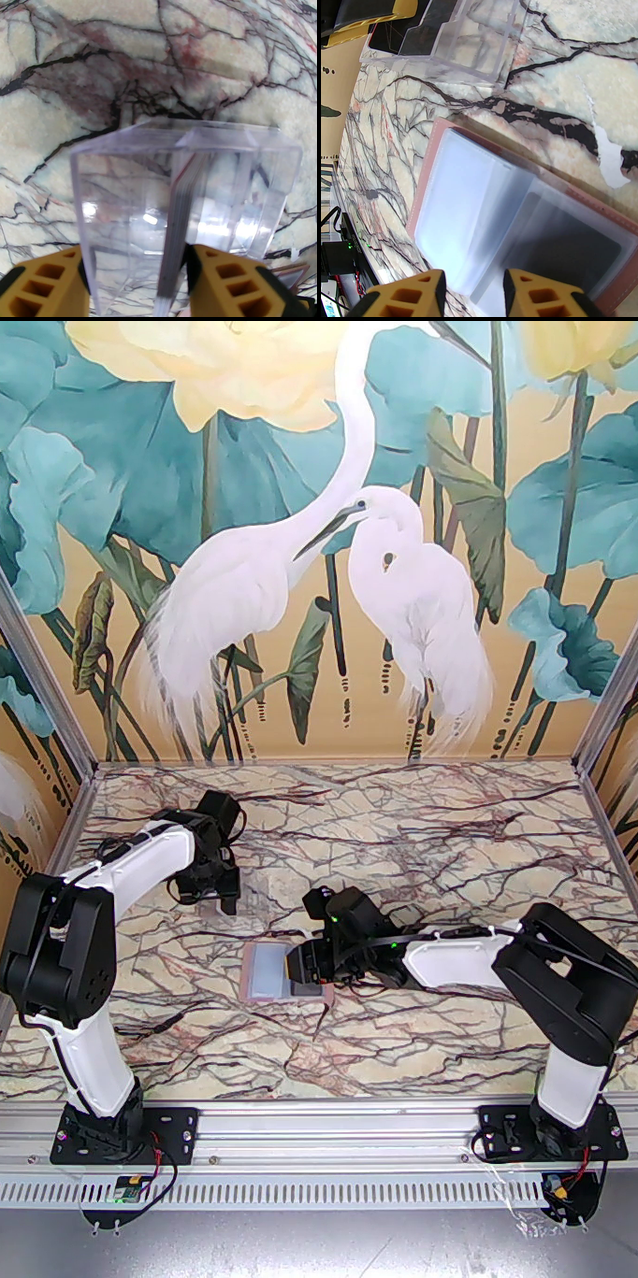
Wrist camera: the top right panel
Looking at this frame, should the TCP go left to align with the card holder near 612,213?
No

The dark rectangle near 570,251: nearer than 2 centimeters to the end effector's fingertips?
No

